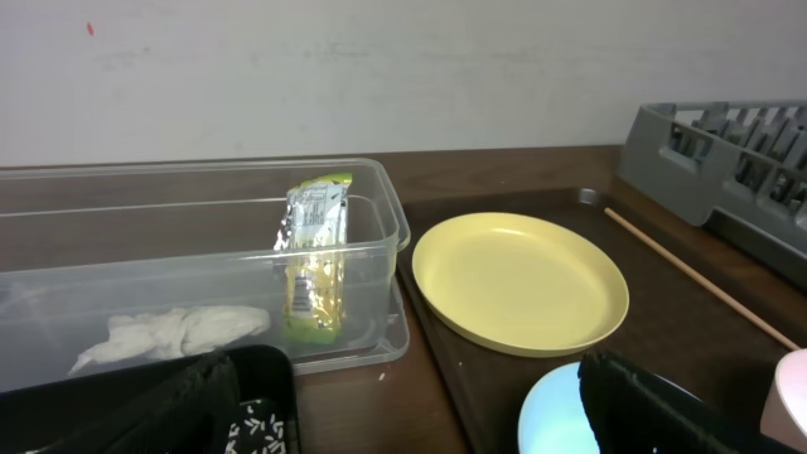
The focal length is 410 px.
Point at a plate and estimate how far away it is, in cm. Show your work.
Position in the image: (522, 285)
Endpoints: (413, 254), (624, 315)
Size in the image = √((624 - 413)² + (315 - 254)²) = 220 px
True size ≈ 18.0 cm
Distance = focal length · true size / size in the image = 410 · 18.0 / 220 = 33.5 cm
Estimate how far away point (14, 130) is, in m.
0.504
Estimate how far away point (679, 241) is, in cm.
42.7
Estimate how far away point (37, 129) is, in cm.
50.8
